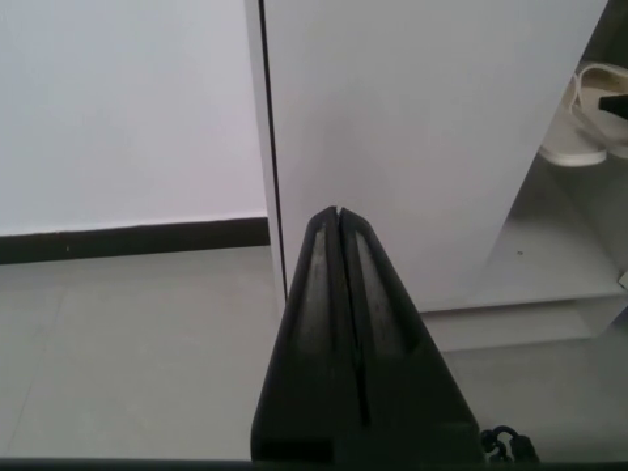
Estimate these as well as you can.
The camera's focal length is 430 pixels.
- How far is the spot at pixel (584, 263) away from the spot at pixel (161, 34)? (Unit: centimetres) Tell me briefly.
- That's roughly 57.0 centimetres.
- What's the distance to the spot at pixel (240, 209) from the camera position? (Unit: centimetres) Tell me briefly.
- Its depth is about 63.4 centimetres.
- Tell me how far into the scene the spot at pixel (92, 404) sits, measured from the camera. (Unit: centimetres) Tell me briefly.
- It's about 53.1 centimetres away.
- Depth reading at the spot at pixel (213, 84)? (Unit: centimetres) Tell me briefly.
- The spot at pixel (213, 84) sits about 50.1 centimetres away.
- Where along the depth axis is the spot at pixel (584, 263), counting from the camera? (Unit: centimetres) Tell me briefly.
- Approximately 53.7 centimetres.
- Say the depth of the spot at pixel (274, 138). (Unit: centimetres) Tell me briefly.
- Somewhere near 29.8 centimetres.
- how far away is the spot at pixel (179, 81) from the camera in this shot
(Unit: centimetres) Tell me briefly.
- The spot at pixel (179, 81) sits about 49.5 centimetres away.
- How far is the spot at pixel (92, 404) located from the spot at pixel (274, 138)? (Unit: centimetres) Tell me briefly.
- Roughly 44.9 centimetres in a straight line.
